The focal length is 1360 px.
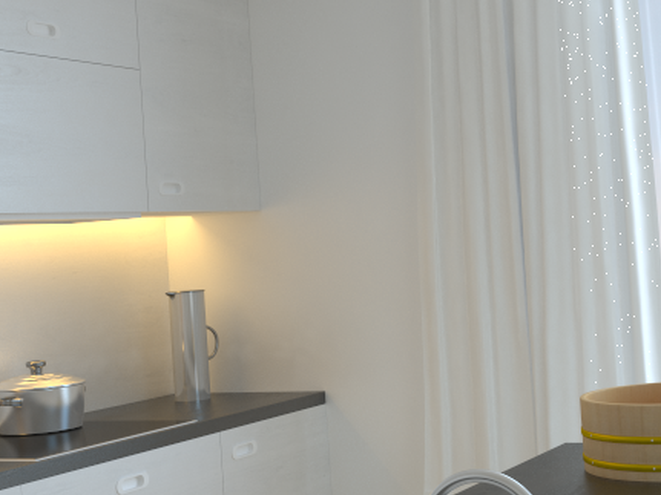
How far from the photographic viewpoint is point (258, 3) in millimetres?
4504

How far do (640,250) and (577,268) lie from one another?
19 centimetres

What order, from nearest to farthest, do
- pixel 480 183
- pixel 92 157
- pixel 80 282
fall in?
pixel 92 157 < pixel 480 183 < pixel 80 282

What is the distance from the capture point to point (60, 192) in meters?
3.68

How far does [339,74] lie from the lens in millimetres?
4359

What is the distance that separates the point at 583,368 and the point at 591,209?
1.50ft

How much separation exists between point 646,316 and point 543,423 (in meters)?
0.43

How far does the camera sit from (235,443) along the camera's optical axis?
3963 millimetres

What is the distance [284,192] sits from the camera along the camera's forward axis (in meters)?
4.47

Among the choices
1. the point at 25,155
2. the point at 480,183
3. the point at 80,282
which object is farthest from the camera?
the point at 80,282

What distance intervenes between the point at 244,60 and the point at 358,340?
3.27ft

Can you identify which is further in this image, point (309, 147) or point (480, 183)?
point (309, 147)

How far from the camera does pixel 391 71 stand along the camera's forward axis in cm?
426

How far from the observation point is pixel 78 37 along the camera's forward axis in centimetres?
378

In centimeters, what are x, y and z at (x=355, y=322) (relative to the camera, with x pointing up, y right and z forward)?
(-24, 8, 436)

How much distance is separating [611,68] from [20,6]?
1.64m

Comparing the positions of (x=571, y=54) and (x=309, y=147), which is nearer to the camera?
(x=571, y=54)

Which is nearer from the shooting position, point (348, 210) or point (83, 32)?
point (83, 32)

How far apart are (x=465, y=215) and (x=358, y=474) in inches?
36.7

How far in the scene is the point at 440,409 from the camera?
4117 mm

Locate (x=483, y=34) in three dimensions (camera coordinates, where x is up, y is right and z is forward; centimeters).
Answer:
(64, 46, 403)

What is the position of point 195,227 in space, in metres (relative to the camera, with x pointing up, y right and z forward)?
(0.07, -0.46, 4.65)

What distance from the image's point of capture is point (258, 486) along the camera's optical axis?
4055 mm
